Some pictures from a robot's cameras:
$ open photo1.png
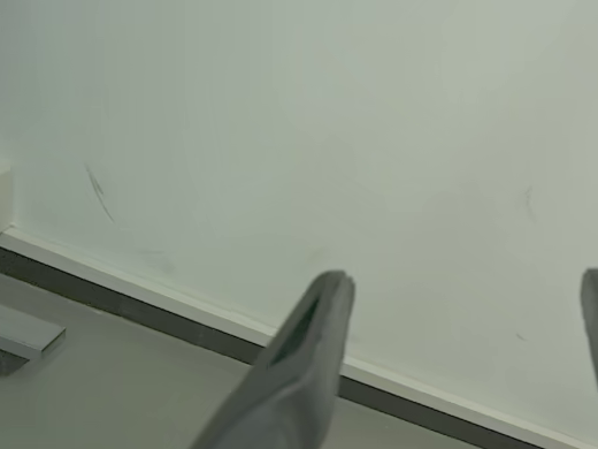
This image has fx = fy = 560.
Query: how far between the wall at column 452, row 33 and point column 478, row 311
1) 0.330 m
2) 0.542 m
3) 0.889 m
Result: 1)
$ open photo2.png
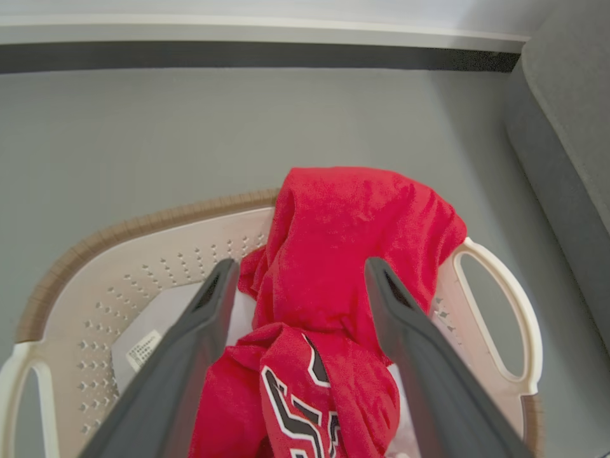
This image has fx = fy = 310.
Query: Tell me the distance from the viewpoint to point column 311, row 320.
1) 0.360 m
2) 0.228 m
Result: 2)
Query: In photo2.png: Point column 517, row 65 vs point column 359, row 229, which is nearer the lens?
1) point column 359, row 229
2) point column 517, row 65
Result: 1)
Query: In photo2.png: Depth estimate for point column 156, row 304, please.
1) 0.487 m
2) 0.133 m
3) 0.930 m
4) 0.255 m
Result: 4)
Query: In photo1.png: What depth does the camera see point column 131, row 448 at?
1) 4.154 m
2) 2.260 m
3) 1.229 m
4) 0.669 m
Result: 4)
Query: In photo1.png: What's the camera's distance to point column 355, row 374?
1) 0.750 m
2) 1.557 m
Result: 1)
